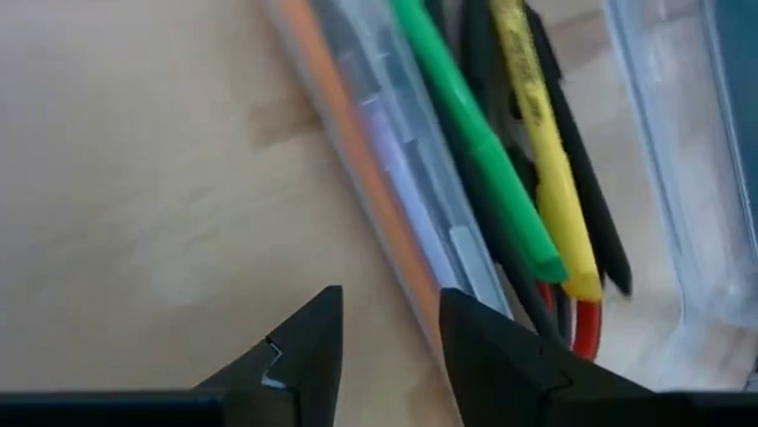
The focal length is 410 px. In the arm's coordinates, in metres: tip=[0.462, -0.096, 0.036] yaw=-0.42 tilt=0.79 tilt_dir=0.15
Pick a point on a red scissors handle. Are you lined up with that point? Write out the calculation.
Red scissors handle: pixel (584, 317)
Going straight down, the gripper lands at: (341, 297)
Error right in the picture ≈ 0.085 m
Error up in the picture ≈ -0.011 m
Picture right, in the arm's axes = (cos(yaw), sin(yaw)) = (cos(-0.42), sin(-0.42)) = (0.913, -0.408)
Picture up, in the arm's axes = (-sin(yaw), cos(yaw)) = (0.408, 0.913)
Move = error right × picture right + error up × picture up = 0.085 × (0.913, -0.408) + (-0.011) × (0.408, 0.913) = (0.073, -0.045) m
Goal = tip + move = (0.462, -0.096) + (0.073, -0.045) = (0.535, -0.141) m
Length of the move = √(0.073² + (-0.045)²) = 0.086 m
Lined up (within 0.02 m)? 0.086 ≥ 0.02, so no
